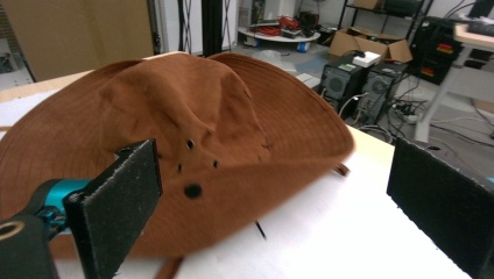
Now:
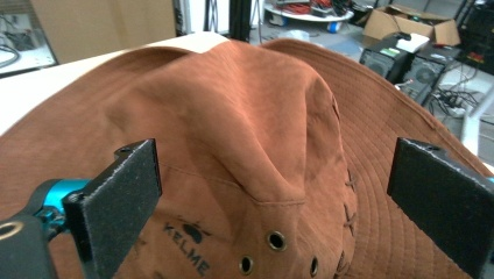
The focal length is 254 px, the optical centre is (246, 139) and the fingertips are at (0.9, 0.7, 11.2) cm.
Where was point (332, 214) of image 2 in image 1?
[247, 159]
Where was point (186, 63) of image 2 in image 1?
[147, 63]
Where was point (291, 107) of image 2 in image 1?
[210, 87]
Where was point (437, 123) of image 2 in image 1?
[327, 106]
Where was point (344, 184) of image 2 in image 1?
[260, 145]
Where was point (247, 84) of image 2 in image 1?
[188, 78]
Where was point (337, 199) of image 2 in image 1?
[253, 152]
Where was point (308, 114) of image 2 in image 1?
[224, 93]
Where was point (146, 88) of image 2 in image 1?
[124, 77]
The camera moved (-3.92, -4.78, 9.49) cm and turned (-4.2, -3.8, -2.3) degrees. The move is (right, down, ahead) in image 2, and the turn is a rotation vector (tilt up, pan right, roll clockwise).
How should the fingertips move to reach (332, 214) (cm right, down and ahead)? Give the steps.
In image 1: (247, 159)
Lens distortion: small
Without the rotation = (247, 159) rotated by (4.2, 3.8, 2.3) degrees = (263, 141)
Disparity in y = 141 − 214 = -73 px
Pixels from centre = 141 − 139 = 2 px
Depth = (focal length × move down − pixels from centre × move ahead) / disparity = (254 × (-4.78) − 2 × 9.49) / (-73) = (-1214.12 − 18.98) / (-73) = -1233.1 / (-73) = 16.9 cm
Right of the camera = (x − centre x) × depth / focal length = (332 − 246) × 16.9 / 254 = 5.7 cm
Down from the camera = (y − centre y) × depth / focal length = (214 − 139) × 16.9 / 254 = 5.0 cm
From the fingertips = (right, down, depth) − fingertips = (5.7, 5.0, 16.9) − (0.9, 0.7, 11.2) = (4.8, 4.3, 5.7) cm
Would the fingertips close on that exact spot? no
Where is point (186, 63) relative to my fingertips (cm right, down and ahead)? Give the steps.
In image 1: (147, 63)
Lens distortion: small
Without the rotation = (147, 63) rotated by (4.2, 3.8, 2.3) degrees = (167, 41)
Disparity in y = 41 − 63 = -22 px
Pixels from centre = 41 − 139 = -98 px
Depth = (focal length × move down − pixels from centre × move ahead) / disparity = (254 × (-4.78) − (-98) × 9.49) / (-22) = (-1214.12 − (-930.02)) / (-22) = -284.1 / (-22) = 12.9 cm
Right of the camera = (x − centre x) × depth / focal length = (186 − 246) × 12.9 / 254 = -3.0 cm
Down from the camera = (y − centre y) × depth / focal length = (63 − 139) × 12.9 / 254 = -3.9 cm
From the fingertips = (right, down, depth) − fingertips = (-3.0, -3.9, 12.9) − (0.9, 0.7, 11.2) = (-3.9, -4.6, 1.7) cm
Would the fingertips close on that exact spot? no
